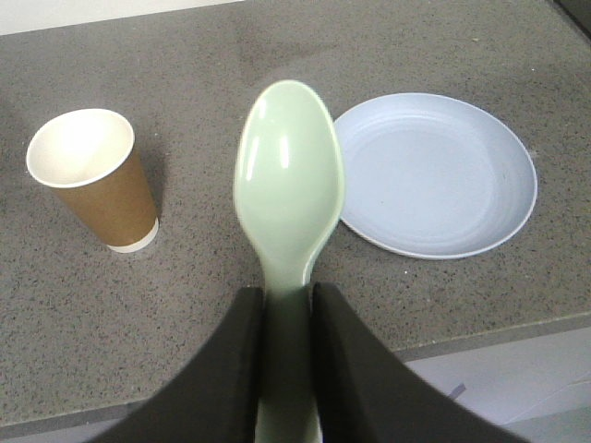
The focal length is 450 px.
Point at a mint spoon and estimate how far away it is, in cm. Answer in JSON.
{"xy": [288, 180], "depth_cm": 13.2}
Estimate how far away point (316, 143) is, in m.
0.137
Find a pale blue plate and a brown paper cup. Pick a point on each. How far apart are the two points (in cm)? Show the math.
Pale blue plate: at (436, 176), depth ≈ 49.5 cm
Brown paper cup: at (92, 180), depth ≈ 36.1 cm
Difference in the image plane ≈ 31.7 cm
Depth difference = 49.5 - 36.1 = 13.4 cm
Straight-line distance = √(difference in the image plane² + depth difference²) = √(31.7² + 13.4²) = 34.4 cm
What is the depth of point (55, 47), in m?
0.687
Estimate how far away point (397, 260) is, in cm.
44.7
